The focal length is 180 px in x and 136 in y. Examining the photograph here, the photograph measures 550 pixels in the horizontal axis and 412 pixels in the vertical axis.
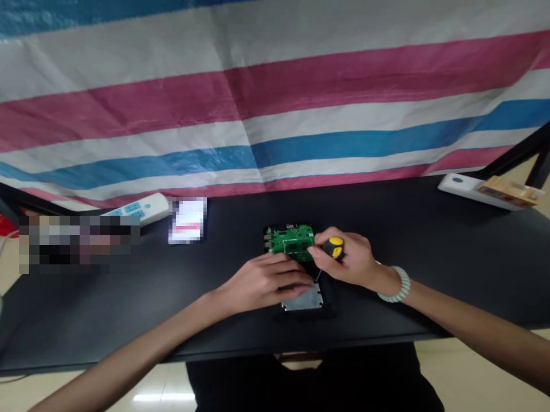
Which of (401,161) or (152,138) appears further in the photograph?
(401,161)

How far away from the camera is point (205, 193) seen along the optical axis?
19.15 inches

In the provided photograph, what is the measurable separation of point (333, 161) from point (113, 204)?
0.594 metres

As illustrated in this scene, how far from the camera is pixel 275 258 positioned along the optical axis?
0.283 meters

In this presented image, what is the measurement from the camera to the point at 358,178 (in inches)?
17.99

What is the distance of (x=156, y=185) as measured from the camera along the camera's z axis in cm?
45.0

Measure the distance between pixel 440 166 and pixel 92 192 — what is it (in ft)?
2.897

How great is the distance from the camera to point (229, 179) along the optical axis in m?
0.436

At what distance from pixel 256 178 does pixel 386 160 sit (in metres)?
0.294

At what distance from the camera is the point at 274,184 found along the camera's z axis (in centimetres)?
46.4

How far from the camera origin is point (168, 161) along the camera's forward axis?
1.197 ft

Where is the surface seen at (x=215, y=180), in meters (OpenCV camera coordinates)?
(-0.142, -0.082, 0.436)

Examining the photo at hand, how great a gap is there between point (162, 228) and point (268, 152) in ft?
1.108

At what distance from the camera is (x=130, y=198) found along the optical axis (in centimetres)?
47.8

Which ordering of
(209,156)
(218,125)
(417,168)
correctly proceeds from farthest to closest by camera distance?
(417,168)
(209,156)
(218,125)

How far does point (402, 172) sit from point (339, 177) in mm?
164

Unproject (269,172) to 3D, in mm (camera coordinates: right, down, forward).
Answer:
(-12, -104, 415)

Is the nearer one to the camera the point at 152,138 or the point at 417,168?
the point at 152,138

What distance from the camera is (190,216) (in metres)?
0.437

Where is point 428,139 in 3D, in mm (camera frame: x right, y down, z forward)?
(303, -173, 343)

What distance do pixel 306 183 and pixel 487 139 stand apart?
451 millimetres

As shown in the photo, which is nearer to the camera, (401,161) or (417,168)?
(401,161)

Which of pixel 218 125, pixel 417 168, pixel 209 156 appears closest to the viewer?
pixel 218 125
